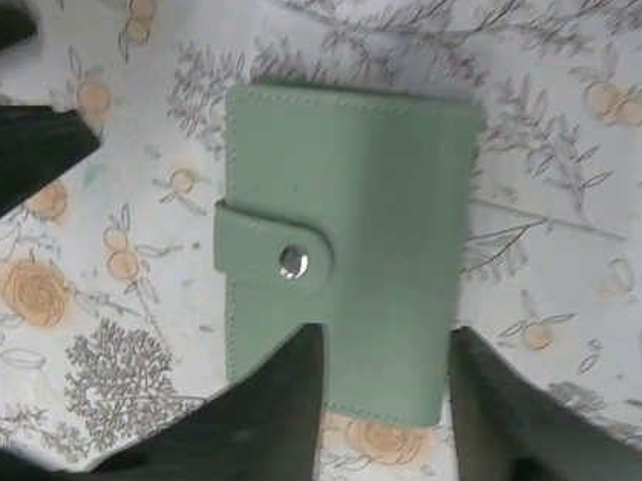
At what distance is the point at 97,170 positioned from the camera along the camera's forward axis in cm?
24.9

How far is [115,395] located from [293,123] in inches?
5.50

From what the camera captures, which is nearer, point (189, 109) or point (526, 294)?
point (526, 294)

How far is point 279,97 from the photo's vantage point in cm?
20.0

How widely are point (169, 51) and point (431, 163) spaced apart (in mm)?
99

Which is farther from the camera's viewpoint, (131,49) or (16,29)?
(131,49)

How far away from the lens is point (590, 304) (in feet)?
0.665

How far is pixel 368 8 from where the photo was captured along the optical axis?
205 mm

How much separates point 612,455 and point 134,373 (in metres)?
0.220

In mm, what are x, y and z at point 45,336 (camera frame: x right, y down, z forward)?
(-109, 38, 274)

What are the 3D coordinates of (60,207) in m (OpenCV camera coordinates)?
(-0.096, -0.012, 0.257)

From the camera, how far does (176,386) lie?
26.0cm

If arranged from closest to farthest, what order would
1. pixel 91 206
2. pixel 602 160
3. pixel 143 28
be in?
pixel 602 160 < pixel 143 28 < pixel 91 206

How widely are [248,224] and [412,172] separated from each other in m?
0.054

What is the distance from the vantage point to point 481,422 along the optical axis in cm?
9.5

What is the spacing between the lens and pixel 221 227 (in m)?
0.218

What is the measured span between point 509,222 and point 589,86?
47 mm

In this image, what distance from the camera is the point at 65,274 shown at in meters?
0.264

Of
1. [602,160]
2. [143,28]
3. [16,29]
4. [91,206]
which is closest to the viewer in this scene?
[16,29]

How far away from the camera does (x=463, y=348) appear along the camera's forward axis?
0.123 meters

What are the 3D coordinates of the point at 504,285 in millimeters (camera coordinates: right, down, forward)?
(60, 15, 210)

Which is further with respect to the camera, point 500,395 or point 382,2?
point 382,2

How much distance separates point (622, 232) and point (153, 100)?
6.33 inches
